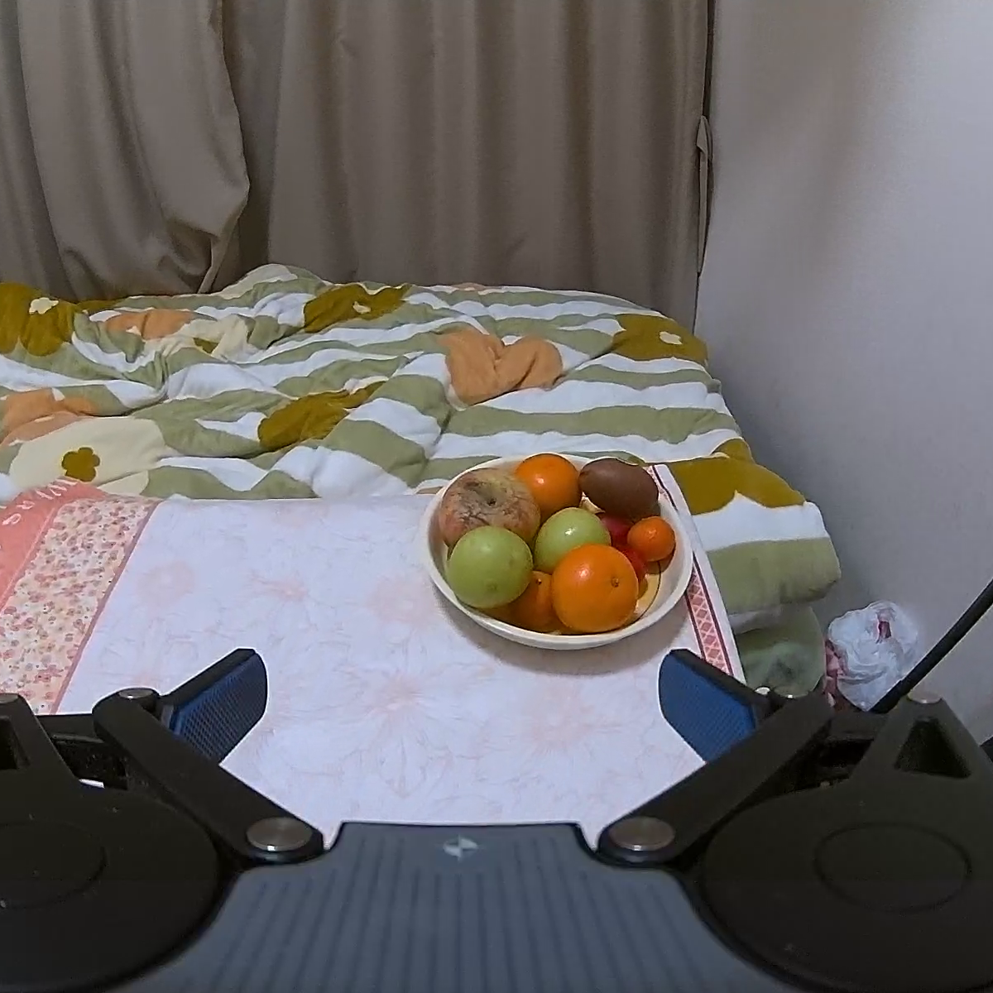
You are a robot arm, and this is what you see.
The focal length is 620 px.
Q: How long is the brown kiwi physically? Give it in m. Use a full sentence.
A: End to end, the brown kiwi spans about 0.064 meters.
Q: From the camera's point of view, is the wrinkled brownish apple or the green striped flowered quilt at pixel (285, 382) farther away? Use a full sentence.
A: When the green striped flowered quilt and the wrinkled brownish apple are compared by camera distance, the farther is the green striped flowered quilt.
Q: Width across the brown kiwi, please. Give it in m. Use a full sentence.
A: The brown kiwi is roughly 0.040 meters across.
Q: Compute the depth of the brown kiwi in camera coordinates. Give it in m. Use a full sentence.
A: The brown kiwi is at a depth of 0.449 meters.
